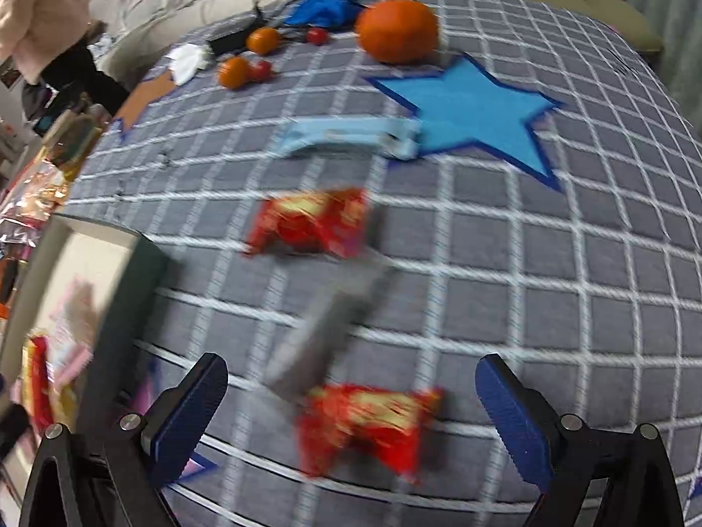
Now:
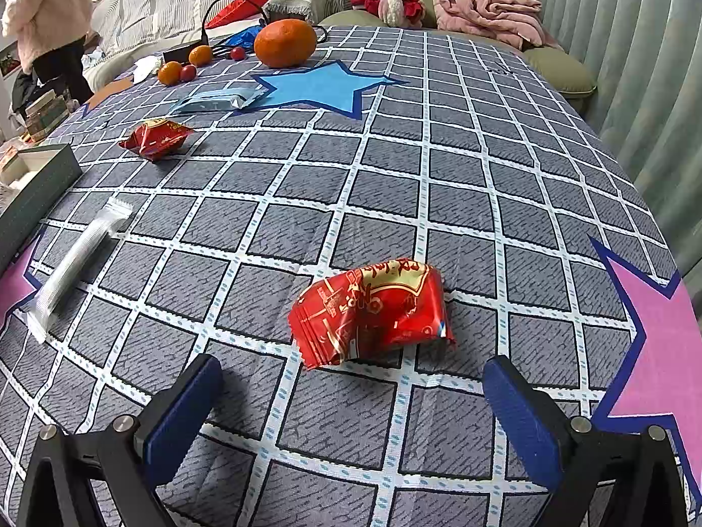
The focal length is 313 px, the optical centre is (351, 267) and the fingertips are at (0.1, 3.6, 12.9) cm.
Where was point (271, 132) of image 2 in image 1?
[472, 217]
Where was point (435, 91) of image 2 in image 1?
[596, 123]
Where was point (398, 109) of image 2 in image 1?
[584, 165]
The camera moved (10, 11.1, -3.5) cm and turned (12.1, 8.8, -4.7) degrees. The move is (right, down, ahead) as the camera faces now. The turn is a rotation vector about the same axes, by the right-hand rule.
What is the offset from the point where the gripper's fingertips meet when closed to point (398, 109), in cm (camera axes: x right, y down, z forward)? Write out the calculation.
Match in image 1: (584, 165)
Lens distortion: significant, but it mostly cancels in the depth
Without the rotation = (584, 165) rotated by (-12.1, -8.8, 4.7) degrees = (514, 255)
Parallax in y = 255 - 109 = 146 px
Pixels from centre = 255 - 267 = -12 px
Depth = (focal length * move down - pixels from centre * move ahead) / parallax = (313 * 11.1 - (-12) * (-3.5)) / 146 = (3474.3 - 42) / 146 = 3432.3 / 146 = 23.5 cm
Right of the camera ~ 3.9 cm
Down from the camera ~ -13.2 cm
From the fingertips = (right, down, depth) - fingertips = (3.9, -13.2, 23.5) - (0.1, 3.6, 12.9) = (3.8, -16.8, 10.6) cm
Between the fingers? no
